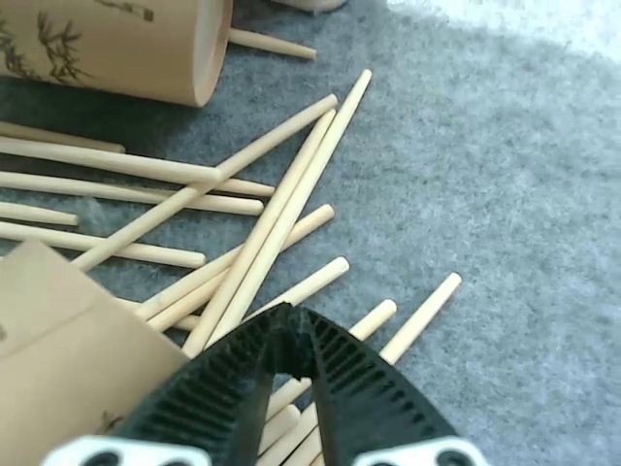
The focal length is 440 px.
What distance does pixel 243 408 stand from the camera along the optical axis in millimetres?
87

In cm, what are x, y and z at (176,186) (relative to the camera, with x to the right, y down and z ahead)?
(-5.4, -1.7, 16.2)

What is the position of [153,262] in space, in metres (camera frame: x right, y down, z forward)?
(-0.059, 0.010, 0.154)

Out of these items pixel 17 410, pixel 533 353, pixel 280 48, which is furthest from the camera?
pixel 280 48

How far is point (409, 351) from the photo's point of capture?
150 mm

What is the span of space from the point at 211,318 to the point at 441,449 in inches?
3.26

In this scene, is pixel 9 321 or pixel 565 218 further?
pixel 565 218

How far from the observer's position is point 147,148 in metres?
0.167

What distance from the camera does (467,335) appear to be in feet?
0.499

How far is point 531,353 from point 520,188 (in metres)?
0.062

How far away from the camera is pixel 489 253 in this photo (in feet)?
0.529

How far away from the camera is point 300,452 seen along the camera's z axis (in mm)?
130

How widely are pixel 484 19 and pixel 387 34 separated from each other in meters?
0.044

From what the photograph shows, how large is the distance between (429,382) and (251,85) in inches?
5.15

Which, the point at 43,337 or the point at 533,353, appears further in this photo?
the point at 533,353

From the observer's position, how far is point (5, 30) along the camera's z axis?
0.125 m

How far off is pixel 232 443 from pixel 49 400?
3.5 cm

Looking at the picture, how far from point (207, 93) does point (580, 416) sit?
17.5 cm

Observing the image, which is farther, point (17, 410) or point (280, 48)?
point (280, 48)

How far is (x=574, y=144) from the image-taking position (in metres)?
0.176

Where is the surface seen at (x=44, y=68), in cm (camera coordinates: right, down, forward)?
(-8.7, -5.2, 13.7)

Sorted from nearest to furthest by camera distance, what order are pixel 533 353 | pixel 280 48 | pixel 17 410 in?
1. pixel 17 410
2. pixel 533 353
3. pixel 280 48

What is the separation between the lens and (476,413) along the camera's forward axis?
0.145 metres
